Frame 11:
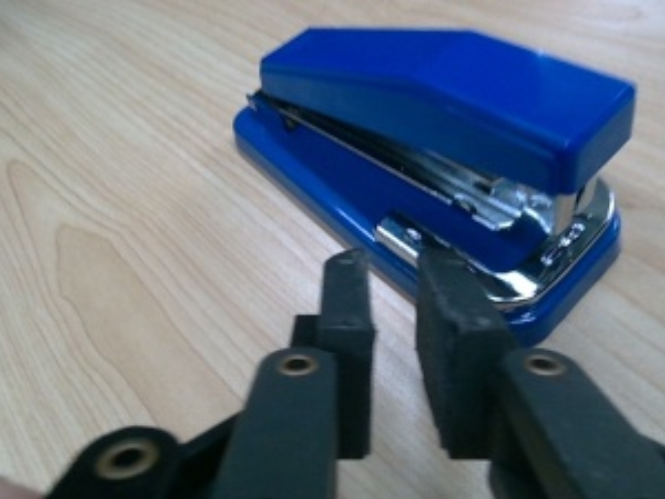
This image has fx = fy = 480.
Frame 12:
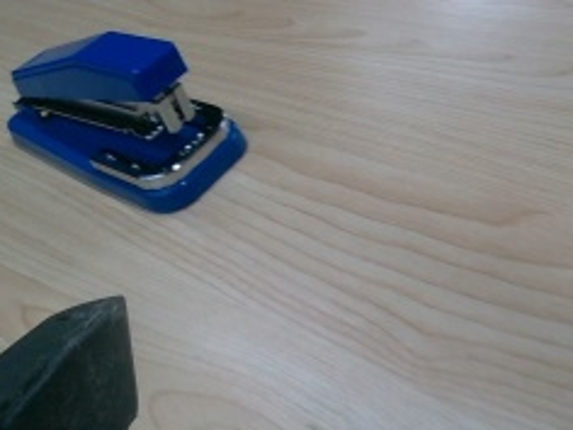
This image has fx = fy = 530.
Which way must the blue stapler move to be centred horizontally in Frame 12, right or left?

right

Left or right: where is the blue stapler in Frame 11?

right

